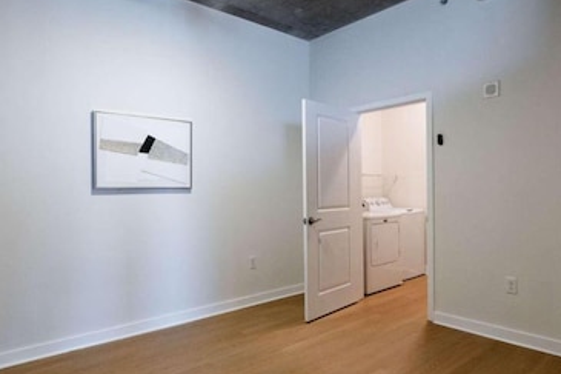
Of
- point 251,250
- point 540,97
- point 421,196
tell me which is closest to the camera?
point 540,97

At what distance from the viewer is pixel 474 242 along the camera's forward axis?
275 cm

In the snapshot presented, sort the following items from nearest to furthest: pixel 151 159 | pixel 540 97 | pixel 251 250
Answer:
pixel 540 97 < pixel 151 159 < pixel 251 250

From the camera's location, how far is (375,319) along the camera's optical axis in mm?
3115

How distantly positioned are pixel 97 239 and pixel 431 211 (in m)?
2.71

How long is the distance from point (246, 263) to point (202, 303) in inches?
22.4

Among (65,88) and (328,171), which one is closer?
(65,88)

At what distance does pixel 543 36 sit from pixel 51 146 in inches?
140

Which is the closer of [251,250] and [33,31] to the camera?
[33,31]

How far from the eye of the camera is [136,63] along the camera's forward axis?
10.0 ft

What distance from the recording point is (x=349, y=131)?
3608 millimetres

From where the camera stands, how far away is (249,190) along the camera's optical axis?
3710mm

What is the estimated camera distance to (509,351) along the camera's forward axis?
241 cm

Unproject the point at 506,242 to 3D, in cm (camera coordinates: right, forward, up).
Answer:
(172, 257, -42)

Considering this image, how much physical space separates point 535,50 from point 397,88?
113 centimetres

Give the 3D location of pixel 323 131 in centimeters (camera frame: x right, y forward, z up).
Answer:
(42, 333, 51)

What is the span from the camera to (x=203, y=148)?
340cm

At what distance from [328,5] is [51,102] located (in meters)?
2.45

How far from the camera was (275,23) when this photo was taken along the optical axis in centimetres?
380

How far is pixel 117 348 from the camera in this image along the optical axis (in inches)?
108

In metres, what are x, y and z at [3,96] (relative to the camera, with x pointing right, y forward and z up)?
(-1.81, 2.55, 0.60)

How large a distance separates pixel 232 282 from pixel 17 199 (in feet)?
6.04

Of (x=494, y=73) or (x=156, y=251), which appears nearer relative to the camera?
(x=494, y=73)
